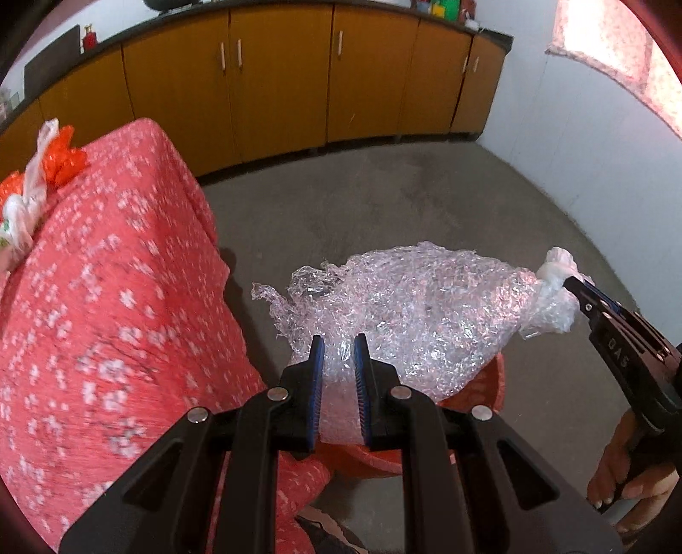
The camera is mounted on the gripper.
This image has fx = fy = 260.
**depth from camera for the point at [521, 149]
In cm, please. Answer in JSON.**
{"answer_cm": 121.5}

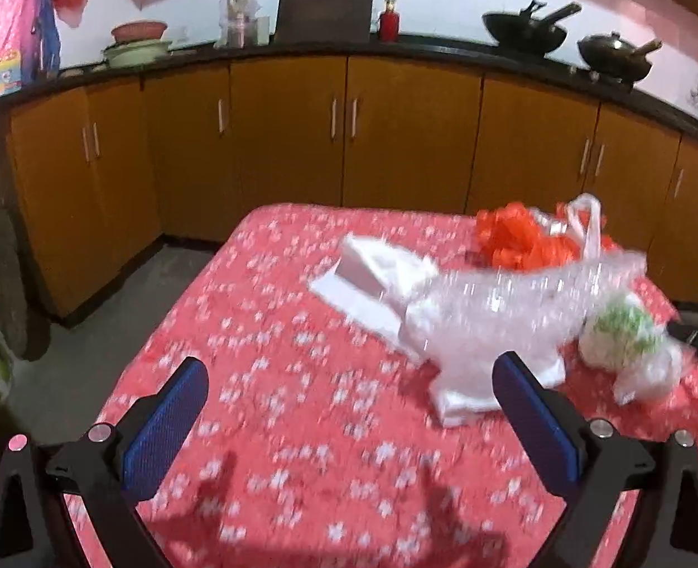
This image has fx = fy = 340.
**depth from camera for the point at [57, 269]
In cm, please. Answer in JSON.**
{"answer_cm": 77.0}

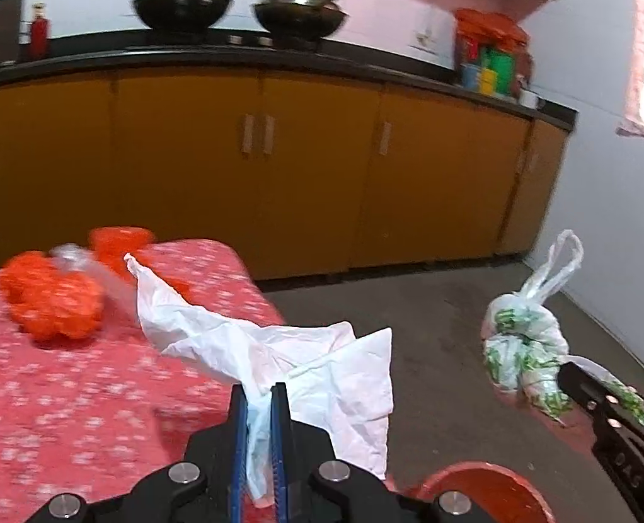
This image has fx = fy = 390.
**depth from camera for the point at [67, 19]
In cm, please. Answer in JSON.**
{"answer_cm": 98.9}

